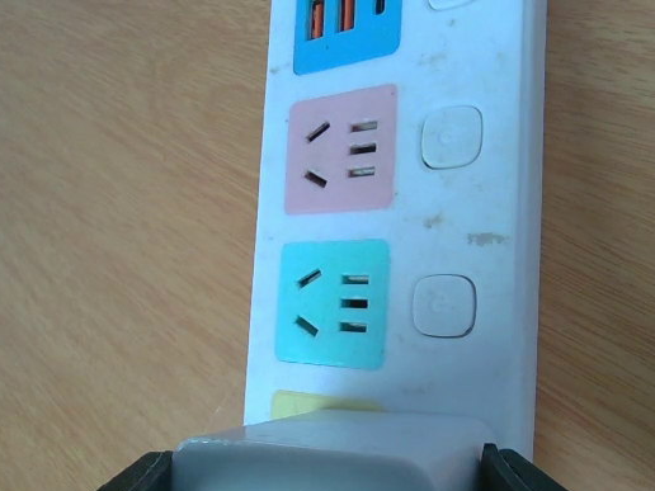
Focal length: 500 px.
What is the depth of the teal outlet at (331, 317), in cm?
13.2
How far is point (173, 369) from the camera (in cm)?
20.4
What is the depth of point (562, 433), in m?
0.133
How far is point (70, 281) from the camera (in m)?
0.242
